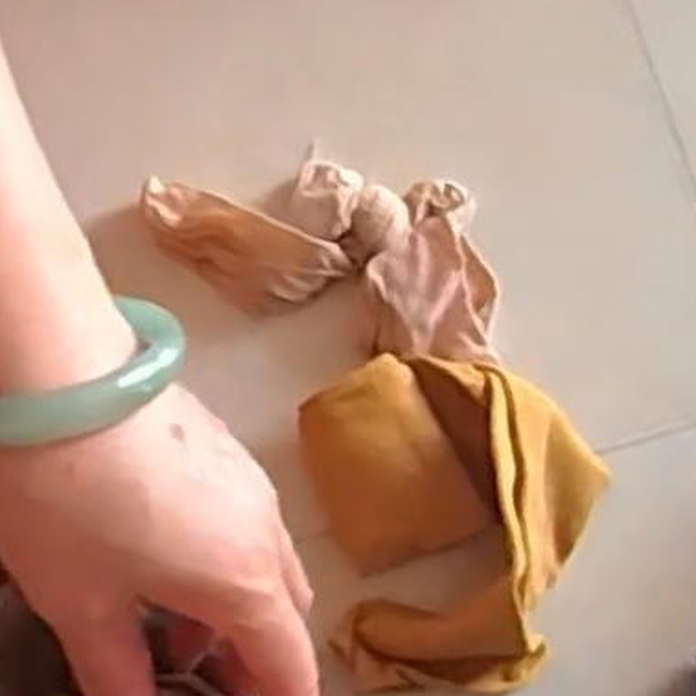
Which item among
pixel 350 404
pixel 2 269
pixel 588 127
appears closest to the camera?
pixel 2 269

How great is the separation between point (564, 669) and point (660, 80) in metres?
0.216

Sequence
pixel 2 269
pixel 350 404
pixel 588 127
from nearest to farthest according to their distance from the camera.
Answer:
pixel 2 269 → pixel 350 404 → pixel 588 127

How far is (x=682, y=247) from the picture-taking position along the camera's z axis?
464 millimetres

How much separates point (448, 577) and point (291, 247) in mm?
127

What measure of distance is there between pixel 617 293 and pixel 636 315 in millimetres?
11

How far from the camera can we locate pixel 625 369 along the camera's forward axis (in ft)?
1.515

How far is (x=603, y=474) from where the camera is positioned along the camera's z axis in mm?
434

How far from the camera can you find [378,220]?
44.0 cm

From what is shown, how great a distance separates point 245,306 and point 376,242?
52 mm

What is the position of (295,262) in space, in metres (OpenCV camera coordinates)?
(-0.018, -0.030, 0.434)

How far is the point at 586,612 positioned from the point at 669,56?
0.206m

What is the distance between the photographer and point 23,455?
0.291 metres

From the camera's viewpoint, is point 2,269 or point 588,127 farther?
point 588,127

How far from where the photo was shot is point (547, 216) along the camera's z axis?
1.543 feet

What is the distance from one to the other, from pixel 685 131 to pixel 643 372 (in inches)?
3.62

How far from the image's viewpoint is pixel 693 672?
43.4 cm

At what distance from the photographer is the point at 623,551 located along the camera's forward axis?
1.467 ft

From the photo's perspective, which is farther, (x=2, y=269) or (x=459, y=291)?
(x=459, y=291)

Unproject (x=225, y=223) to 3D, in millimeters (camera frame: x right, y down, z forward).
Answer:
(-42, -43, 434)

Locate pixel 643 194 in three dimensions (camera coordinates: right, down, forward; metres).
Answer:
(0.110, -0.058, 0.467)

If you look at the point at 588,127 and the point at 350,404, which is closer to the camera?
the point at 350,404

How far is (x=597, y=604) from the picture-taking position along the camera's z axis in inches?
17.44
